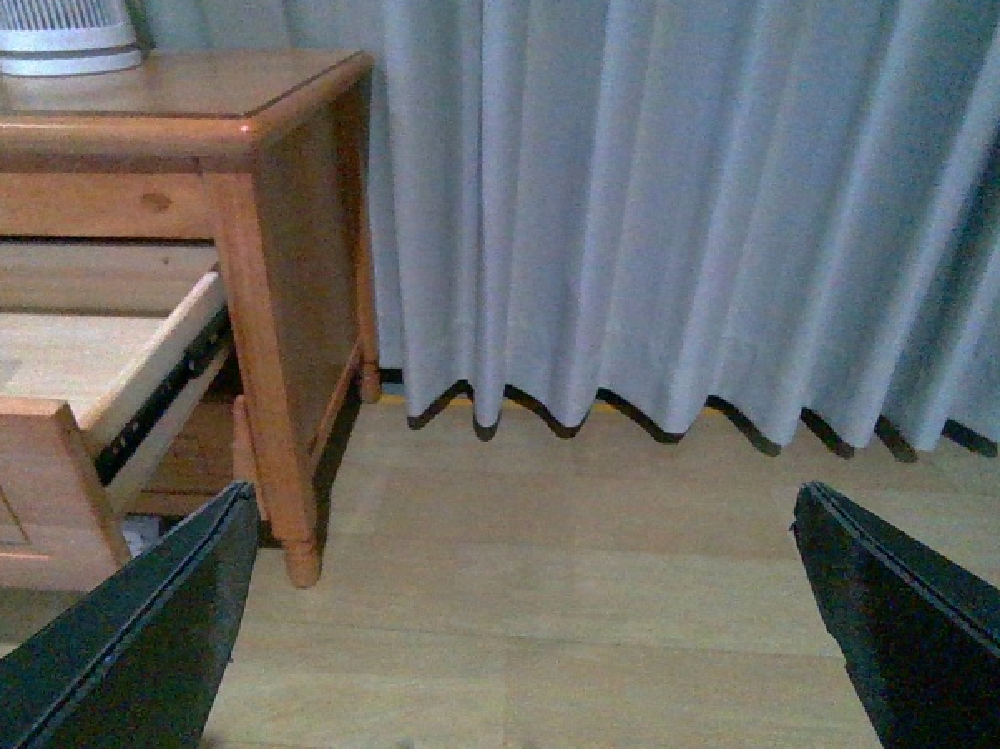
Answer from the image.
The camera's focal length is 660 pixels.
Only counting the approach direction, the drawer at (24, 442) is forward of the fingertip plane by 185 millimeters.
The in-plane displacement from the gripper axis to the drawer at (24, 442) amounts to 230 millimeters left and 130 millimeters down.
